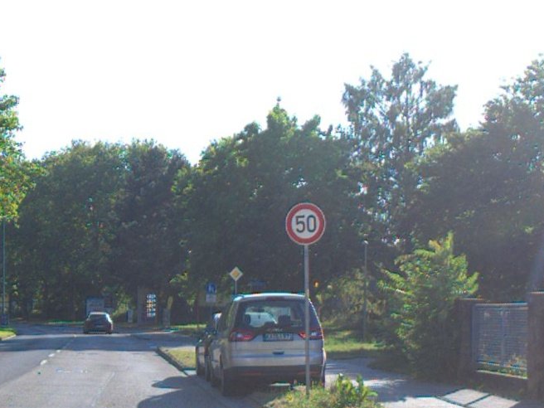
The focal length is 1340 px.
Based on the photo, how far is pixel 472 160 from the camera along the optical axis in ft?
185

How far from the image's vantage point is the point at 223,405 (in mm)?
20783

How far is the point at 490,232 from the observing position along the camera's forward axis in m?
53.0

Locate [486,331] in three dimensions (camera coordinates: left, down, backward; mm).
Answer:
(-3849, 2196, -24500)

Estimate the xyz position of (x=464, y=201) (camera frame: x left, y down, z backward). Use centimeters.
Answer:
(-746, -8, -5318)

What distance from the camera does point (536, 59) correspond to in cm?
5489

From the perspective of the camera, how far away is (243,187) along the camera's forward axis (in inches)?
3051

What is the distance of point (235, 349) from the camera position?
23012mm

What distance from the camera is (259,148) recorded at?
78.1 m

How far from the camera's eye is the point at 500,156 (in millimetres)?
54506

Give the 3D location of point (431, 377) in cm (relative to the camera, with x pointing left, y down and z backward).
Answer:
(-305, 319, -2600)

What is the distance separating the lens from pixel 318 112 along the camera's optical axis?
80428mm

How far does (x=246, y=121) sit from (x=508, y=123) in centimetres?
2845

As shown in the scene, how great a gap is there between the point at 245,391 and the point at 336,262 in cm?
5523
